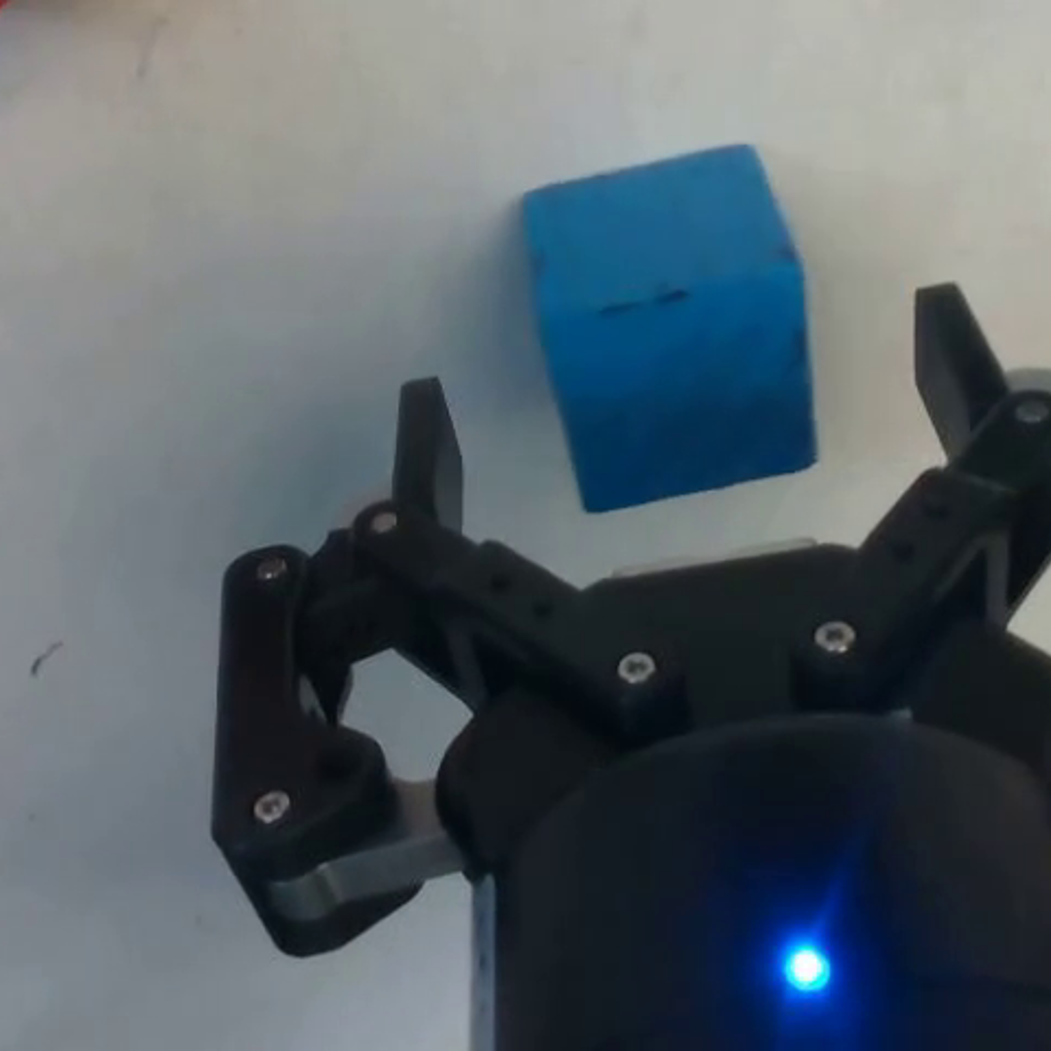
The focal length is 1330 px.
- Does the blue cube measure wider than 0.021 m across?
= yes
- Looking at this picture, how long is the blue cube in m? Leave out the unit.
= 0.067
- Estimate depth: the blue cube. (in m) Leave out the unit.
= 0.247
